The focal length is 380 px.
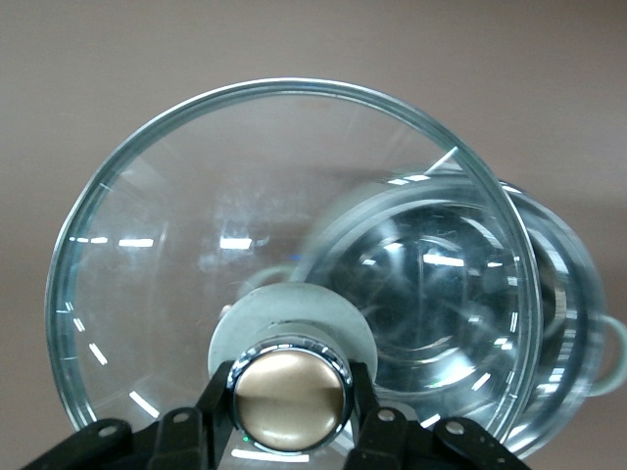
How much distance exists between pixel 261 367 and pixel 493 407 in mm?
132

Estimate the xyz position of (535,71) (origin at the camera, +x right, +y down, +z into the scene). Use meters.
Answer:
(0.219, -0.167, 0.376)

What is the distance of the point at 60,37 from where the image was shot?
14.72 inches

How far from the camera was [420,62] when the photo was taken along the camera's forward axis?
1.233ft

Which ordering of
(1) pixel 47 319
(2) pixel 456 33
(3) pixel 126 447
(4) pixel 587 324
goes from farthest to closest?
(2) pixel 456 33 > (4) pixel 587 324 > (1) pixel 47 319 > (3) pixel 126 447

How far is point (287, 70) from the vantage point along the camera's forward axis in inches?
14.86

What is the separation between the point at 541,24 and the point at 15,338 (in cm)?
64.9

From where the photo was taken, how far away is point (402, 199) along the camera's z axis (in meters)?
0.19

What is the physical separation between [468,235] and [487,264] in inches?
0.71

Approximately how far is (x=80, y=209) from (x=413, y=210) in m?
0.16

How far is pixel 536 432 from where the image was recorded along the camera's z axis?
0.828 feet

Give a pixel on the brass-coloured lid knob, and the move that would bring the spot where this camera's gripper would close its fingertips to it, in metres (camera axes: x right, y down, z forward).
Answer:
[291, 397], offset (0.002, -0.009, -0.037)

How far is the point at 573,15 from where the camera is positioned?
36.8cm

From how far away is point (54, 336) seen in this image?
180 mm

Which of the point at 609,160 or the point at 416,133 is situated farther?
the point at 609,160

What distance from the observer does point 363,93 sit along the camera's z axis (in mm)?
173

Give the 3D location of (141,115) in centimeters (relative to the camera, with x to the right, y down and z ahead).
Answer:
(-17.9, -12.7, 38.5)

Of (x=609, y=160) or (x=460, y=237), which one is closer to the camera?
(x=460, y=237)
